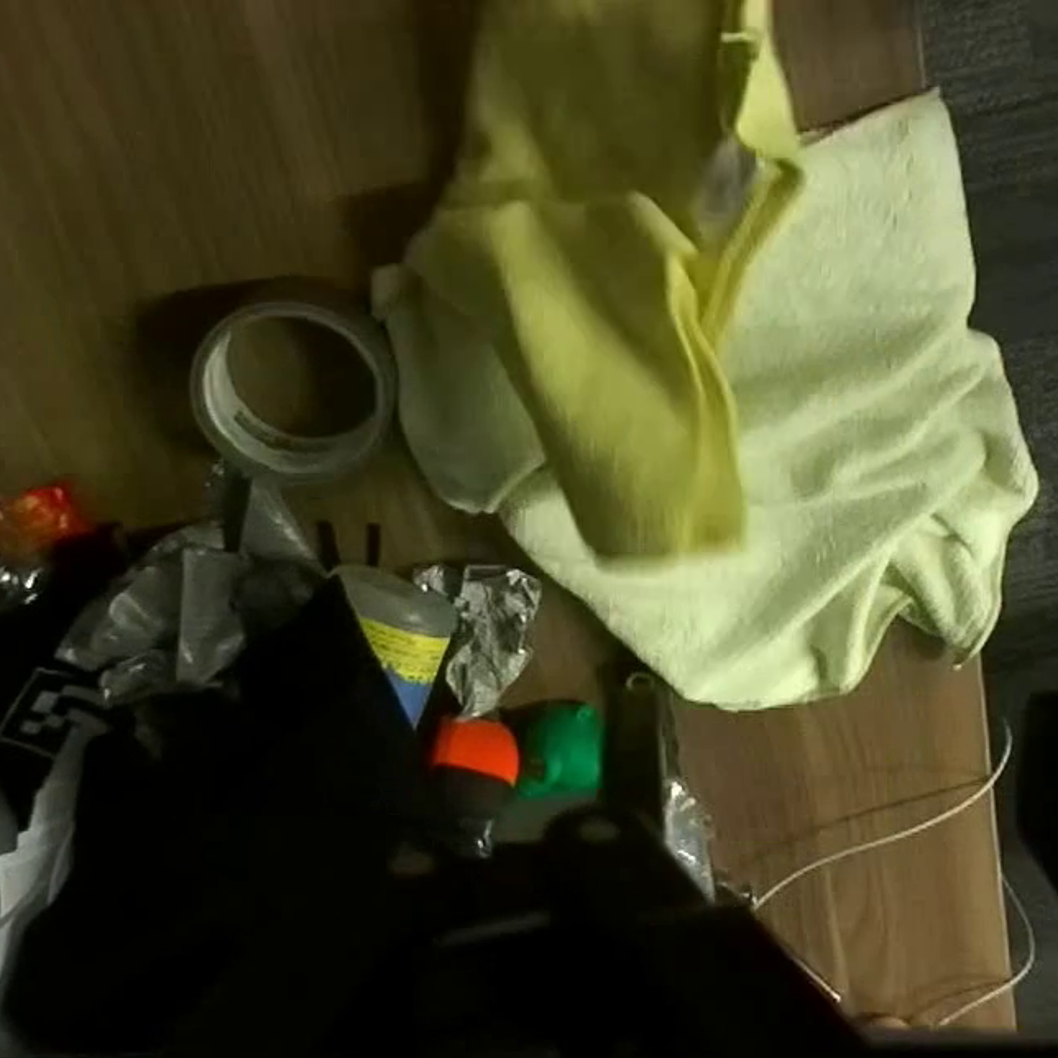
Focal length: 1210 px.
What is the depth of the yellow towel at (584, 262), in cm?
53.2
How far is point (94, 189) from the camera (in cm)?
54.1
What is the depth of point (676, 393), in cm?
50.0
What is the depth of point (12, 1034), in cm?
62.5
